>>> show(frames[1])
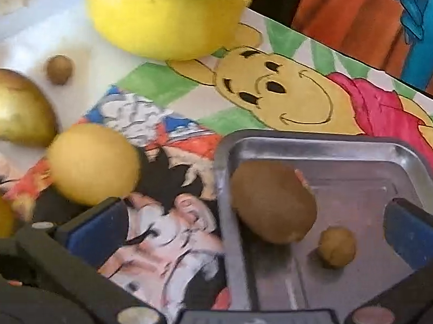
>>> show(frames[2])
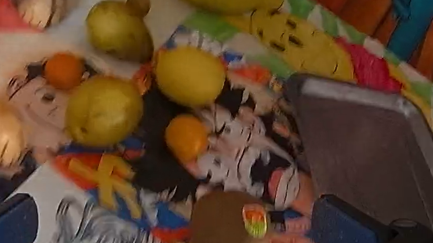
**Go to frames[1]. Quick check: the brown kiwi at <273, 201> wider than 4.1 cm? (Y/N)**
Y

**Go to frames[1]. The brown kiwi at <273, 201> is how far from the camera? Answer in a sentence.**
From the lens, the brown kiwi at <273, 201> is about 25.6 cm away.

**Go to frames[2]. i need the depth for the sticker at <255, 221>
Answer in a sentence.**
The sticker at <255, 221> sits 27.2 cm from the camera.

